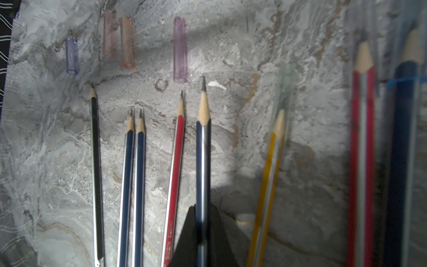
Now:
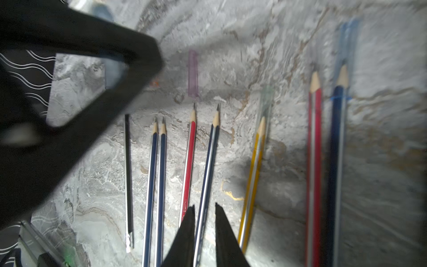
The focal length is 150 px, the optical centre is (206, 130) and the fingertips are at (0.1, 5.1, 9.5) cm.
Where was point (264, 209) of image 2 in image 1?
[281, 239]
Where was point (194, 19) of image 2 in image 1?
out of view
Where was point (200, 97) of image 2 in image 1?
[189, 83]
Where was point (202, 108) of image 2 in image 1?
[193, 98]
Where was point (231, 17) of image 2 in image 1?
out of view
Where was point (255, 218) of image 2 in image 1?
[268, 251]
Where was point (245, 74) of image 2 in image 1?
[253, 50]
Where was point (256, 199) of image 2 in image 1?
[270, 226]
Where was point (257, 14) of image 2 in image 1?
out of view
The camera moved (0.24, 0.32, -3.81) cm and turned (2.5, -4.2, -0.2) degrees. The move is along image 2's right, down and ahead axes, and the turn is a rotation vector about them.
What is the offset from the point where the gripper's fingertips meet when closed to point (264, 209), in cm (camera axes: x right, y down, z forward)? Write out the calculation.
In image 1: (281, 239)
Lens distortion: small
Corrected for the turn = (281, 239) rotated by (-2.5, 4.2, 0.2) degrees = (298, 255)
Parallax in y = 255 - 209 = 46 px
Pixels from centre = 255 - 130 = 125 px
Depth = (focal length · move down - pixels from centre · move ahead) / parallax = (150 · 0.32 - 125 · (-3.81)) / 46 = (48 - (-476.25)) / 46 = 524.25 / 46 = 11.4 cm
Right of the camera ≈ 4.4 cm
Down from the camera ≈ 5.6 cm
Offset = (right, down, depth) - fingertips = (4.4, 5.6, 11.4) - (0.1, 5.1, 9.5) = (4.3, 0.5, 1.9) cm
Between the fingers? maybe
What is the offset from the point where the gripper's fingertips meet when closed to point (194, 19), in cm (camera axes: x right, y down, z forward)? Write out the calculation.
In image 1: out of view, so can't triangulate
Depth by eye ≈ 17.2 cm
Right of the camera ≈ -1.4 cm
Down from the camera ≈ -11.9 cm
Offset = (right, down, depth) - fingertips = (-1.4, -11.9, 17.2) - (0.1, 5.1, 9.5) = (-1.5, -17.0, 7.7) cm
Between the fingers? no
